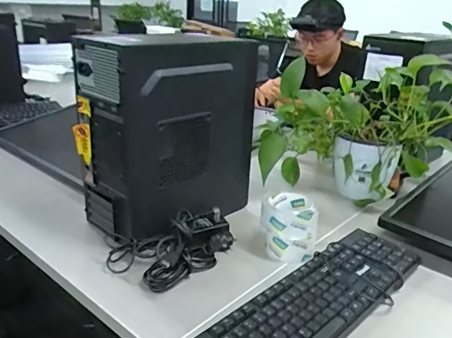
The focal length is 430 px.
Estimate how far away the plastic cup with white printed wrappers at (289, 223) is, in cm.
77.8
